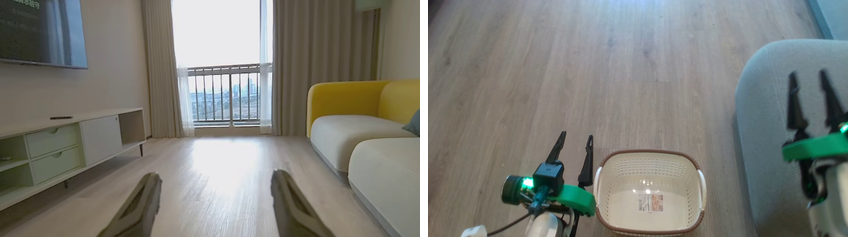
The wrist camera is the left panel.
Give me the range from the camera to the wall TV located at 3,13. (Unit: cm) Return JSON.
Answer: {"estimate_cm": 162.8}
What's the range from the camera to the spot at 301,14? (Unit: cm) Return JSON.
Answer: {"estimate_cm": 348.2}
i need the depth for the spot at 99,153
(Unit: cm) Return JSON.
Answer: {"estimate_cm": 203.0}
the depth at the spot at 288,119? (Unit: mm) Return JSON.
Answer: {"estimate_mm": 3628}
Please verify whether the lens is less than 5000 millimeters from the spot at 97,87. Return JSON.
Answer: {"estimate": true}
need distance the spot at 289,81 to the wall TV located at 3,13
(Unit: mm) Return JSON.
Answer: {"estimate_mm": 2977}
